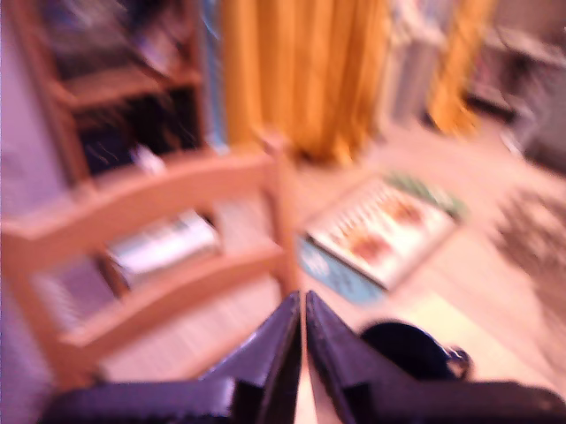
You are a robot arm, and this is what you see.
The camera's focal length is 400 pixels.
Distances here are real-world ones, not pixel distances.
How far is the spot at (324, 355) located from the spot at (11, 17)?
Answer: 1.175 m.
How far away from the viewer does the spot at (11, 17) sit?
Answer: 0.929 m.
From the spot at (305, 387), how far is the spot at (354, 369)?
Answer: 0.326 m.
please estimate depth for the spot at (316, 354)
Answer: 0.096 m.
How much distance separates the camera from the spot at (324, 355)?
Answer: 0.087 m.
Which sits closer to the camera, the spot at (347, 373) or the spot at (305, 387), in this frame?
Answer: The spot at (347, 373).
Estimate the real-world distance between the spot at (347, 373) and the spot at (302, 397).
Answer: 0.323 m.
